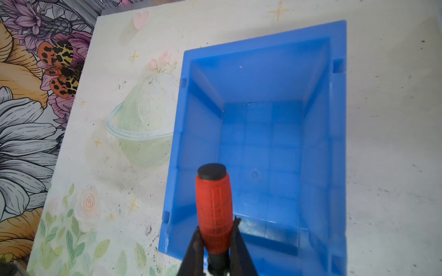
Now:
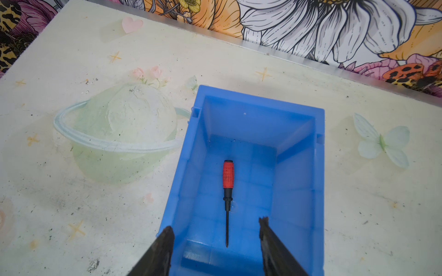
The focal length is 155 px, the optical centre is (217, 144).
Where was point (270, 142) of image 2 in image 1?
[291, 94]
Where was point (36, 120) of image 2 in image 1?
[96, 127]
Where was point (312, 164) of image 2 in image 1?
[329, 104]
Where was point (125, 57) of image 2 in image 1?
[140, 53]
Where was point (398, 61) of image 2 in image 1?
out of view
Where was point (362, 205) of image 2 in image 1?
out of view
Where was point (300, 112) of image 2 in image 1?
[308, 37]
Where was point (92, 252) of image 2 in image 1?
[146, 221]
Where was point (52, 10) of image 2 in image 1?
[90, 36]
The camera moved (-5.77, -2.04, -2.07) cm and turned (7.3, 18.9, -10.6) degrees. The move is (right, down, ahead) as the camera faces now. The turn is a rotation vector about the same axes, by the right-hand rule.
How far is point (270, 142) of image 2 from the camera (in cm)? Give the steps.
In image 1: (291, 94)
Lens distortion: small
With the camera's turn undone = (291, 94) rotated by (-7.3, -18.9, 10.6) degrees = (239, 127)
Disparity in x = 239 - 270 = -31 px
Pixels from centre = 239 - 217 = 22 px
Depth = (focal length * move right - pixels from centre * move ahead) / disparity = (155 * (-5.77) - 22 * (-2.07)) / (-31) = (-894.35 - (-45.54)) / (-31) = -848.81 / (-31) = 27.4 cm
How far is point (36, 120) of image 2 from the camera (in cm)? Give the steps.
In image 1: (96, 127)
Lens distortion: small
With the camera's turn undone = (96, 127) rotated by (-7.3, -18.9, 10.6) degrees = (-9, 107)
Disparity in x = -9 - 36 = -45 px
Pixels from centre = -9 - 217 = -226 px
Depth = (focal length * move right - pixels from centre * move ahead) / disparity = (155 * (-5.77) - (-226) * (-2.07)) / (-45) = (-894.35 - 467.82) / (-45) = -1362.17 / (-45) = 30.3 cm
